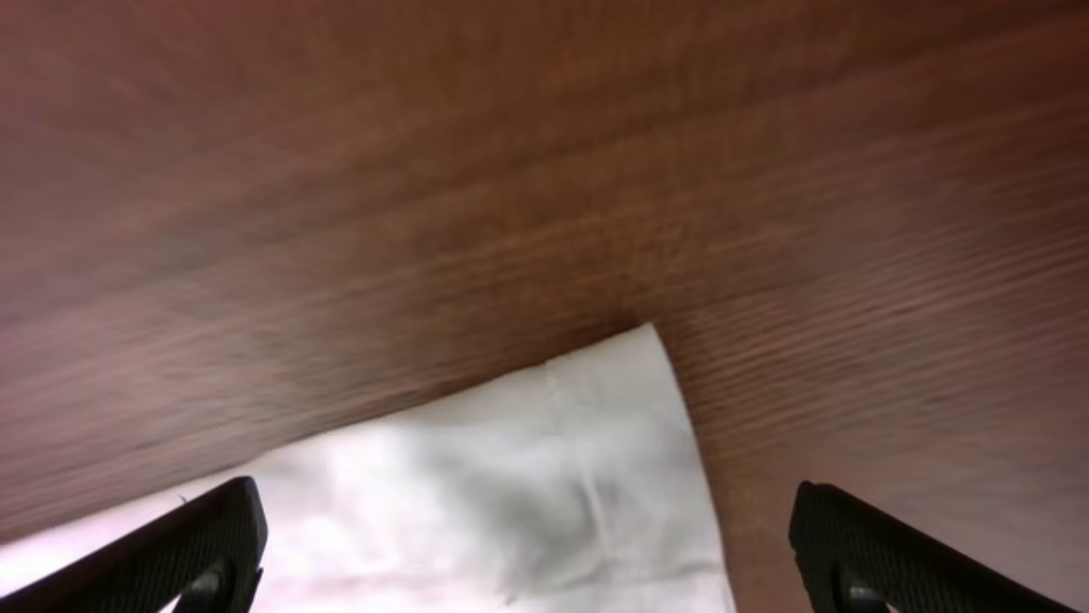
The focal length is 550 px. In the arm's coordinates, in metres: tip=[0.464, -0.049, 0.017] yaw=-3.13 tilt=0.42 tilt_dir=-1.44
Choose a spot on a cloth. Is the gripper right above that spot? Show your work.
Cloth: at (513, 499)
Going straight down, the gripper lands at: (546, 457)
Gap right in the image ≈ -0.008 m
Gap up in the image ≈ -0.010 m
Image right, in the arm's axes = (cos(yaw), sin(yaw)) = (cos(-3.13), sin(-3.13)) = (-1.000, -0.012)
Image up, in the arm's axes = (-sin(yaw), cos(yaw)) = (0.012, -1.000)
Move = gap right * image right + gap up * image up = -0.008 * (-1.000, -0.012) + (-0.010) * (0.012, -1.000) = (0.008, 0.010) m
New position = tip + move = (0.464, -0.049) + (0.008, 0.010) = (0.472, -0.039) m
Distance to move = sqrt(0.008^2 + 0.010^2) = 0.013 m
Lined up (within 0.02 m)? 0.013 < 0.02, so yes
